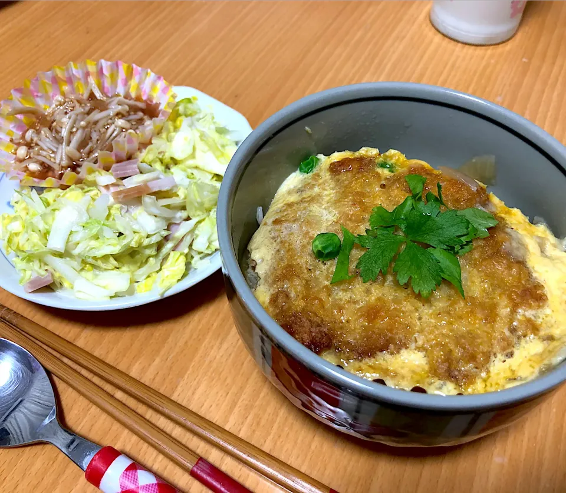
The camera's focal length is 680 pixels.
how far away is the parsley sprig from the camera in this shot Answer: It's about 28.0 cm away.
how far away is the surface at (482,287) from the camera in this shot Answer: It's about 27.5 cm away.
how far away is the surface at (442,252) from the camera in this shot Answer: It's about 27.3 cm away.
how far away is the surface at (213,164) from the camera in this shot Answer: It's about 40.9 cm away.
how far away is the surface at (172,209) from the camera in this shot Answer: It's about 39.3 cm away.
